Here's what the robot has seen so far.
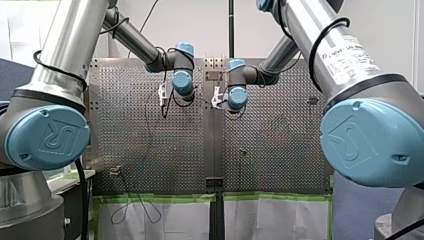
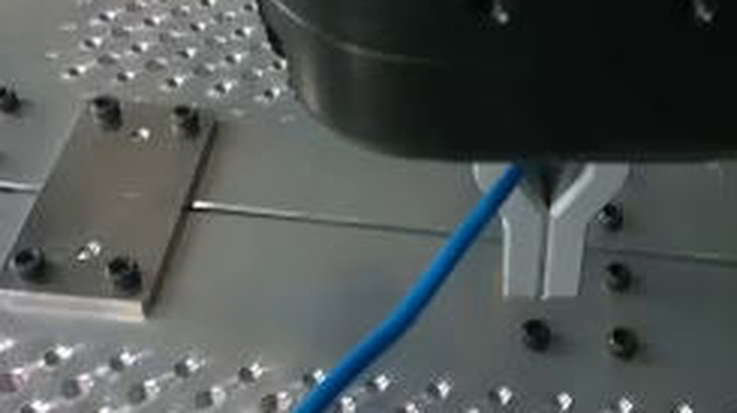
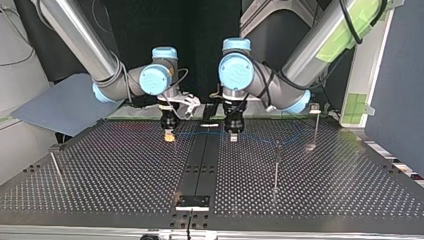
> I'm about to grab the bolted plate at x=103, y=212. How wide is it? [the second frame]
About 5.4 centimetres.
